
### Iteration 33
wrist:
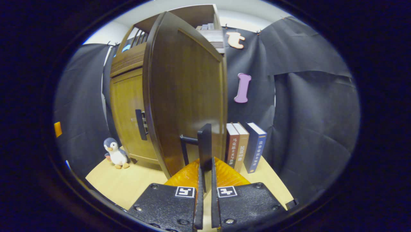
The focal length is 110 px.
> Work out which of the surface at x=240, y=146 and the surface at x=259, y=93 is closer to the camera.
surface at x=240, y=146
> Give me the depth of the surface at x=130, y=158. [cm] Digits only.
48.5
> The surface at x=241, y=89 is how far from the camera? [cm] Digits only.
85.9

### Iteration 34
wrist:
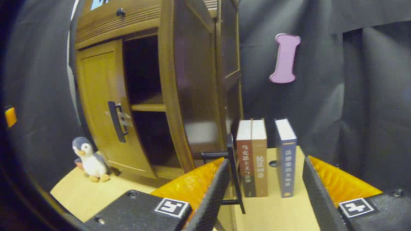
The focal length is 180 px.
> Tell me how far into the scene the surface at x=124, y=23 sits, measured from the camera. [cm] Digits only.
39.5
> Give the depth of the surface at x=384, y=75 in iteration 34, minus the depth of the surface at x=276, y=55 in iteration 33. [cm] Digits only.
-21.4
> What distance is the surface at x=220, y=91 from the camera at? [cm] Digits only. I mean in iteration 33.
31.2

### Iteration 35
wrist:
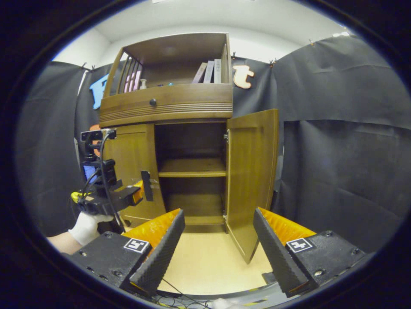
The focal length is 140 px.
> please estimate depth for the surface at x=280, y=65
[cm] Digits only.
83.9
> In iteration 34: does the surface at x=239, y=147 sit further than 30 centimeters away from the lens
yes
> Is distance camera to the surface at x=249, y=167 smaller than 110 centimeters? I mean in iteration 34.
yes
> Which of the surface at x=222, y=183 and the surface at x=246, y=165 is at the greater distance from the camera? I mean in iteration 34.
surface at x=246, y=165
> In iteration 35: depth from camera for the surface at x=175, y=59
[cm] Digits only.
68.8
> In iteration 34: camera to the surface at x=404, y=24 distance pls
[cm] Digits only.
19.5
